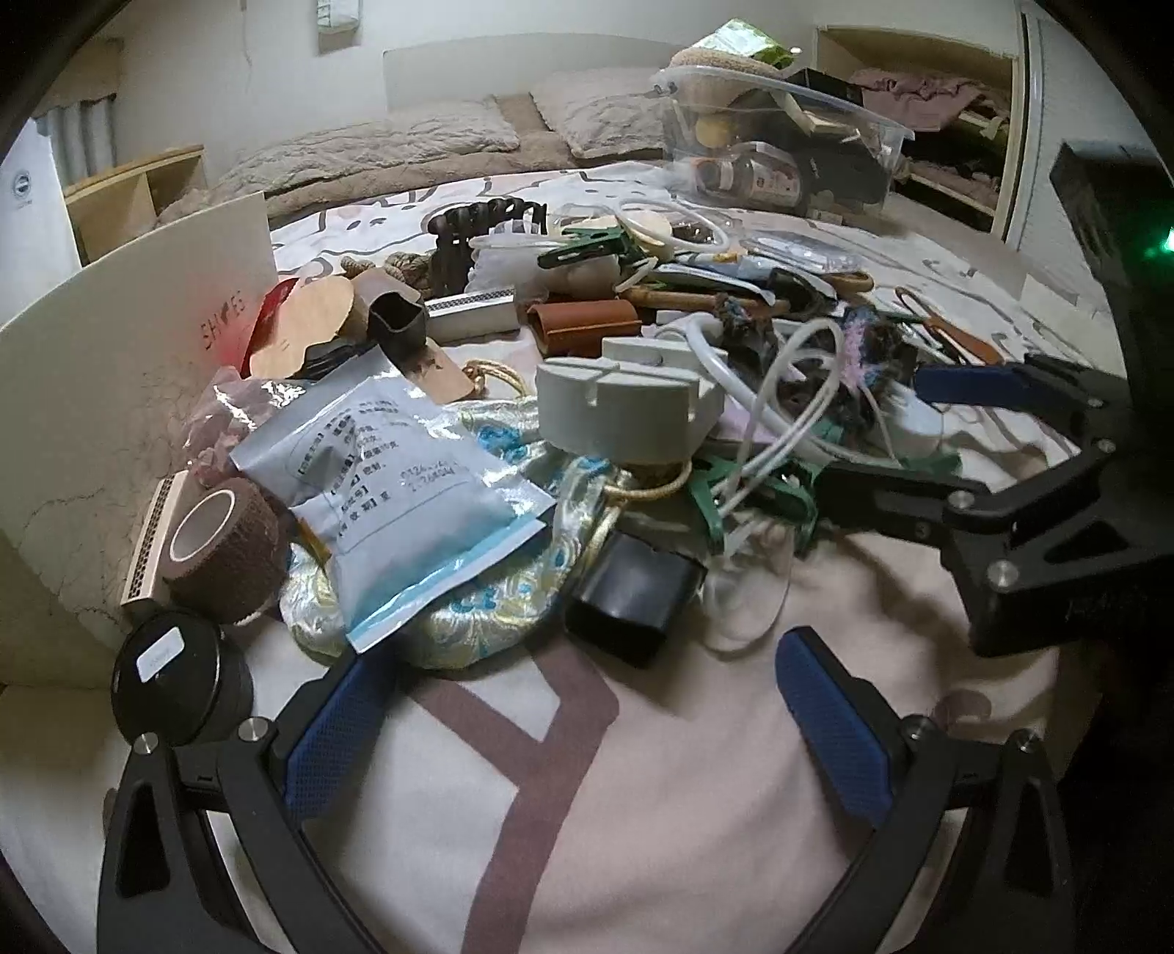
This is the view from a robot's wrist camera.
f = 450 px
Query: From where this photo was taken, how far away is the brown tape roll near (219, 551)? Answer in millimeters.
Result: About 93 mm.
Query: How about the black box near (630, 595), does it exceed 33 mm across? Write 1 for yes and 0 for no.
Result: 0
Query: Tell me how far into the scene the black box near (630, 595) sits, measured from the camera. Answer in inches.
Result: About 3.6 in.
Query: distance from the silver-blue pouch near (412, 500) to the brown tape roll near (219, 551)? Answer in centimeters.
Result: About 5.9 cm.
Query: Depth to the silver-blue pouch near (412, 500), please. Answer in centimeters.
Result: About 11.5 cm.
